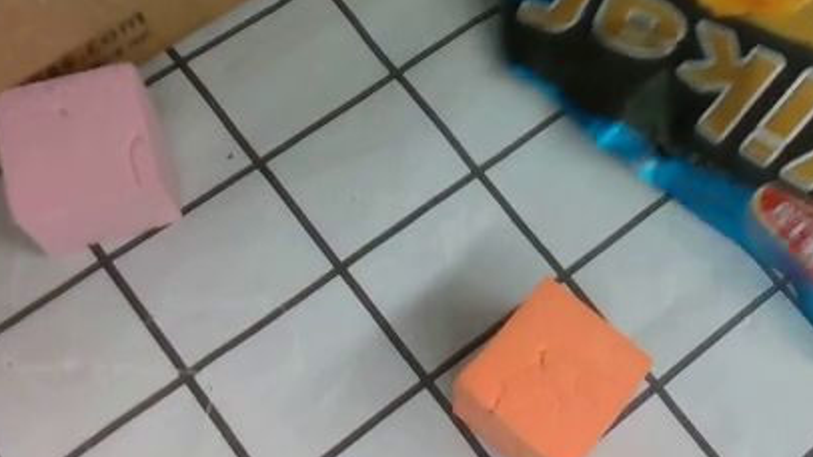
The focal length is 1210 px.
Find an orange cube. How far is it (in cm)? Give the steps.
Pixel: (545, 389)
Endpoints: (496, 447), (602, 319)
Apparent span = sqrt((602 - 496)^2 + (447 - 319)^2) = 166 px
True span ≈ 4.1 cm
Depth = focal length * true span / apparent span = 1210 * 4.1 / 166 = 29.9 cm
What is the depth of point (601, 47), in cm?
34.3
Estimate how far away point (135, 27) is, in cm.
32.7
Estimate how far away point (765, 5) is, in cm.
33.9
